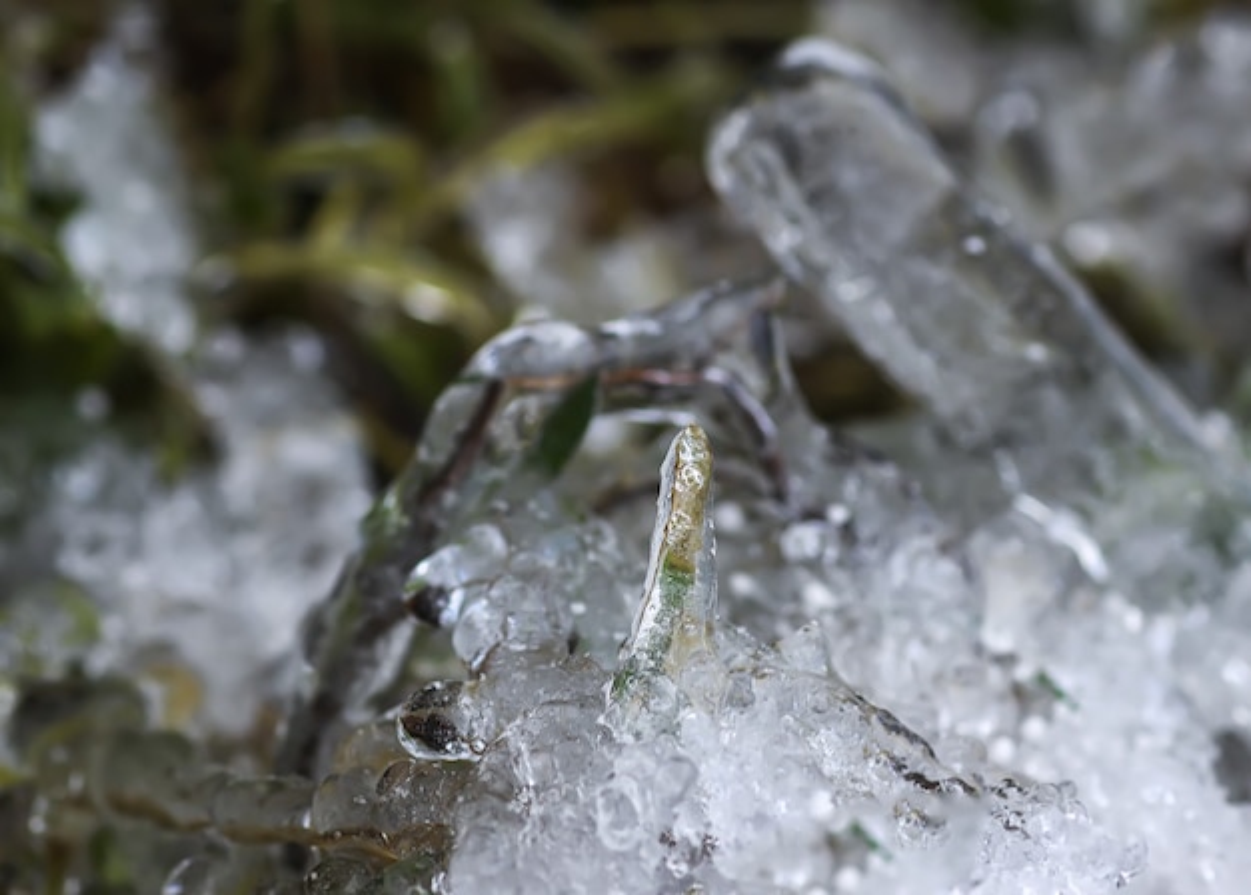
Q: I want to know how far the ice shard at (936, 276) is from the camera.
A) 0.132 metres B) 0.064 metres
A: A) 0.132 metres
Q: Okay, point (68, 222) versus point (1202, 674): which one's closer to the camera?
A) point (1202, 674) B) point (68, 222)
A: A) point (1202, 674)
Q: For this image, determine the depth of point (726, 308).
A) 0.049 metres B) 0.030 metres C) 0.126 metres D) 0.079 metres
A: C) 0.126 metres
